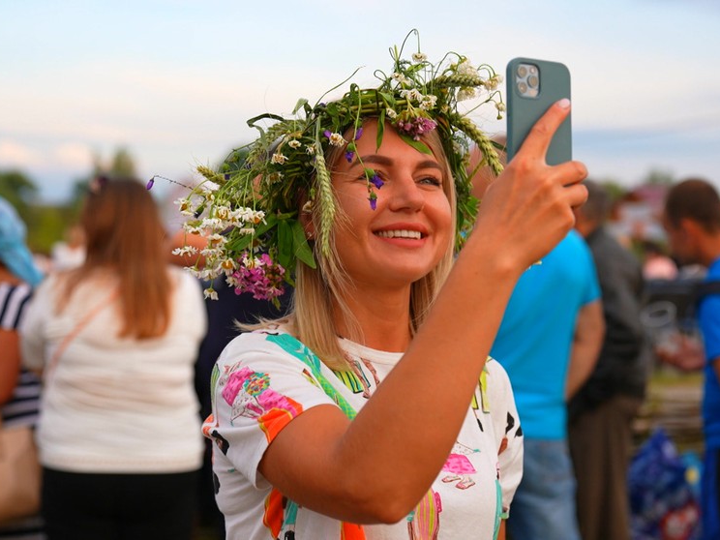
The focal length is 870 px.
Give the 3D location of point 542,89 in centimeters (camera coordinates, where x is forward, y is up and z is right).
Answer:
(135, 28, 29)

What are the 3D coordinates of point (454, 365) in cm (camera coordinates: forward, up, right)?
(123, -14, 13)

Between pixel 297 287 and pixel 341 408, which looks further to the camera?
pixel 297 287

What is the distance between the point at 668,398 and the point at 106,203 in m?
7.71

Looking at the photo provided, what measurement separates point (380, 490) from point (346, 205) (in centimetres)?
71

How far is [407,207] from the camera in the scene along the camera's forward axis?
1.76 metres

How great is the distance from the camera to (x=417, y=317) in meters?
2.05

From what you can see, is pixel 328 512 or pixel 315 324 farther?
pixel 315 324

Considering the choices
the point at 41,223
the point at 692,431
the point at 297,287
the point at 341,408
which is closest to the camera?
the point at 341,408

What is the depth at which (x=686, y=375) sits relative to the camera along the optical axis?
12037mm

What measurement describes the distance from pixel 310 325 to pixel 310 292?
9 cm

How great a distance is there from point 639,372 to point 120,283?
2.98 metres

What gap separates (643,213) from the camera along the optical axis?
56.2 feet

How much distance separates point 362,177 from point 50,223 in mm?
38364

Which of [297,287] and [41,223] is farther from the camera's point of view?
[41,223]

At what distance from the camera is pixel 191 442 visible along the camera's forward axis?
372 centimetres

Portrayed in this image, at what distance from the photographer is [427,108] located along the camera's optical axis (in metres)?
1.79

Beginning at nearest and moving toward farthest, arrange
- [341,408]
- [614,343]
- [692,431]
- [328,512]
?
1. [328,512]
2. [341,408]
3. [614,343]
4. [692,431]

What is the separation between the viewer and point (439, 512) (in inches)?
65.0

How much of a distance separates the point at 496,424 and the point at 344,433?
2.30 ft

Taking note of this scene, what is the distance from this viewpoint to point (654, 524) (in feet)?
17.6

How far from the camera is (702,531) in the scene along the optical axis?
413 centimetres

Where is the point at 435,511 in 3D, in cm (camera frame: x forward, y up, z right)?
(165, -46, 14)
